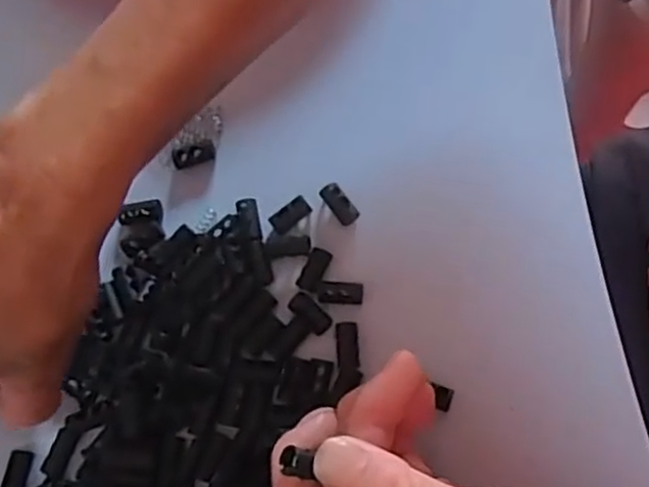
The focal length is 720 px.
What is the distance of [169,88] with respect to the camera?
0.721 ft

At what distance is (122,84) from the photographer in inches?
8.55

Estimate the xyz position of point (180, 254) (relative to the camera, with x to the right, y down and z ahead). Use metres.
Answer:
(-0.061, 0.005, 0.310)

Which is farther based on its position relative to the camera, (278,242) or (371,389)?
(278,242)

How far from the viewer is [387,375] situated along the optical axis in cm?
23.8

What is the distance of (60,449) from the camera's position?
299mm

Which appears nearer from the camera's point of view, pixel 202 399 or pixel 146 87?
pixel 146 87

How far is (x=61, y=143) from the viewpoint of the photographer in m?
0.22

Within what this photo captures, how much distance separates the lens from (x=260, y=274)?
1.000 ft

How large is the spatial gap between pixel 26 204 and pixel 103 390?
0.11 m

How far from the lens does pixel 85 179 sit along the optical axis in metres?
0.22

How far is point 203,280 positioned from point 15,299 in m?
0.09

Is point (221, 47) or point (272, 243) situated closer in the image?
point (221, 47)

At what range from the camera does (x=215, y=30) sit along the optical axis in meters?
0.22

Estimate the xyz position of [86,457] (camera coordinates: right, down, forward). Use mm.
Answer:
(-94, 85, 295)

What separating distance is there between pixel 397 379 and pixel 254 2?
127 millimetres

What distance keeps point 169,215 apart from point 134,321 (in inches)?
1.86

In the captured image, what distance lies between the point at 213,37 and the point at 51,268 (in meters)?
0.08

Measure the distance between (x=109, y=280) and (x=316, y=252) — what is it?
0.09 metres

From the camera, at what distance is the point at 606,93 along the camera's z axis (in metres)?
0.90

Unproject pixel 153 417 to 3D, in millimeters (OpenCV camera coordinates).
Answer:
(-66, 67, 287)
